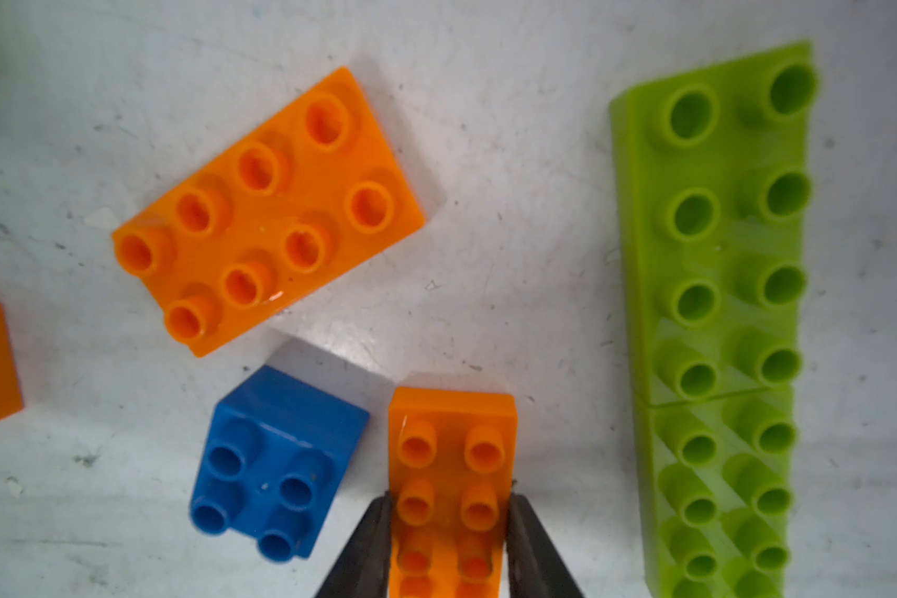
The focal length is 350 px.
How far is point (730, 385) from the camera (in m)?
0.079
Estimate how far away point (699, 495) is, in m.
0.081
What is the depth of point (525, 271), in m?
0.084
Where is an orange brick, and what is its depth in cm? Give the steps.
Pixel: (301, 201)
Opposite edges: (148, 288), (387, 144)
Size in the image = √((387 - 148)² + (288 - 144)²) = 279 px
Actual size ≈ 6.2 cm
Distance = focal length × actual size / size in the image = 350 × 6.2 / 279 = 7.8 cm
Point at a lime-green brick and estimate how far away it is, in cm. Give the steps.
Pixel: (709, 129)
Opposite edges: (710, 67), (738, 391)
Size in the image = √((738 - 710)² + (391 - 67)²) = 325 px
Actual size ≈ 6.2 cm
Distance = focal length × actual size / size in the image = 350 × 6.2 / 325 = 6.7 cm
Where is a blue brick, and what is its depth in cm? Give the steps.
Pixel: (283, 430)
Opposite edges: (208, 437), (335, 492)
Size in the image = √((335 - 208)² + (492 - 437)²) = 138 px
Actual size ≈ 3.0 cm
Distance = focal length × actual size / size in the image = 350 × 3.0 / 138 = 7.6 cm
